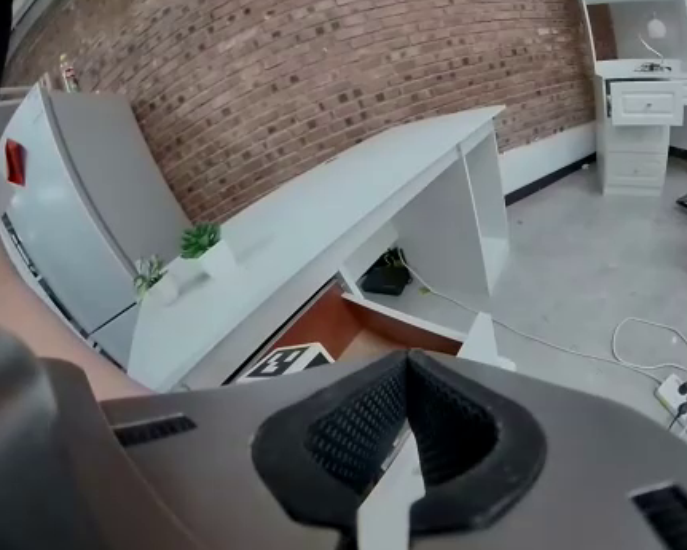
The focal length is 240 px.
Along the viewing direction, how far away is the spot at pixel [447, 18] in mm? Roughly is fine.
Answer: 737 mm
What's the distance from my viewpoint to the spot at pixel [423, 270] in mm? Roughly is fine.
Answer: 1174 mm
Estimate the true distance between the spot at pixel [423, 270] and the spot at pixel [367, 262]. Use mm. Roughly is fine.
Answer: 312 mm
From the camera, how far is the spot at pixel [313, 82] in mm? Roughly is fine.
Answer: 948 mm
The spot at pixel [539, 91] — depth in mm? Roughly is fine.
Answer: 915 mm
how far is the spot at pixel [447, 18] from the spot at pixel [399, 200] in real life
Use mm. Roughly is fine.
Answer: 1257 mm
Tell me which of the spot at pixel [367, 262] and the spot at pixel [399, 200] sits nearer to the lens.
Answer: the spot at pixel [399, 200]
